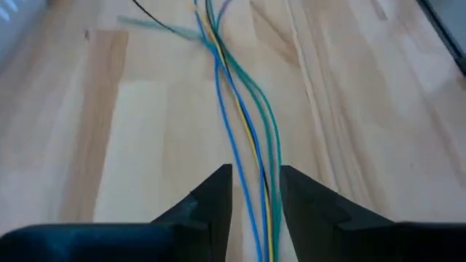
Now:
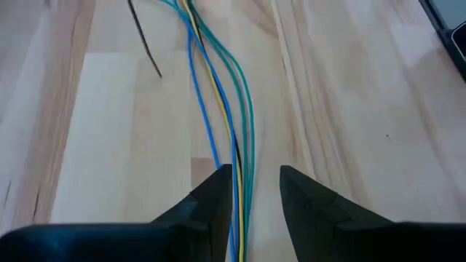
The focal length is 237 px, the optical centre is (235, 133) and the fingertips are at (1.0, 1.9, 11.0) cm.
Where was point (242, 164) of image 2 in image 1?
[269, 187]
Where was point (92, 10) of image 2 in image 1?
[127, 40]
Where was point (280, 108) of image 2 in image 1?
[305, 136]
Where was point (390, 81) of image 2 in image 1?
[411, 109]
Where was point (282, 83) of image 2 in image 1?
[306, 112]
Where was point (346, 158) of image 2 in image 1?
[371, 183]
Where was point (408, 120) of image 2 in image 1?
[432, 148]
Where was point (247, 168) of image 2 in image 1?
[274, 192]
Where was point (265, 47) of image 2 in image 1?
[288, 77]
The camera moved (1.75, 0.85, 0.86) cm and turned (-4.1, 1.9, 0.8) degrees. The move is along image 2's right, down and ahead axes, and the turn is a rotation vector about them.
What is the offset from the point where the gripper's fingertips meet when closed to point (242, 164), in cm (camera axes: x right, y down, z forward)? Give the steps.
Same point in image 1: (269, 187)
Lens distortion: small
Without the rotation = (269, 187) rotated by (4.1, -1.9, -0.8) degrees = (261, 169)
Shift in x = 261 - 242 = 19 px
Pixels from centre = 261 - 235 = 26 px
Depth = (focal length · move right - pixels from centre · move ahead) / shift = (237 · 1.75 - 26 · 0.86) / 19 = (414.75 - 22.36) / 19 = 392.39 / 19 = 20.7 cm
Right of the camera = (x - centre x) · depth / focal length = (242 - 235) · 20.7 / 237 = 0.6 cm
Down from the camera = (y - centre y) · depth / focal length = (164 - 133) · 20.7 / 237 = 2.7 cm
From the fingertips = (right, down, depth) - fingertips = (0.6, 2.7, 20.7) - (1.0, 1.9, 11.0) = (-0.4, 0.8, 9.7) cm
Is that point where the fingertips would close? no
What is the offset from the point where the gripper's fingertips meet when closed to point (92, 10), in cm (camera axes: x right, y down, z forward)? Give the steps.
Same point in image 1: (127, 40)
Lens distortion: small, but the point shifts too little to triangulate reliably
Depth ≈ 24.1 cm
Right of the camera ≈ -14.8 cm
Down from the camera ≈ -12.7 cm
From the fingertips = (right, down, depth) - fingertips = (-14.8, -12.7, 24.1) - (1.0, 1.9, 11.0) = (-15.8, -14.6, 13.1) cm
Is that point where the fingertips would close? no
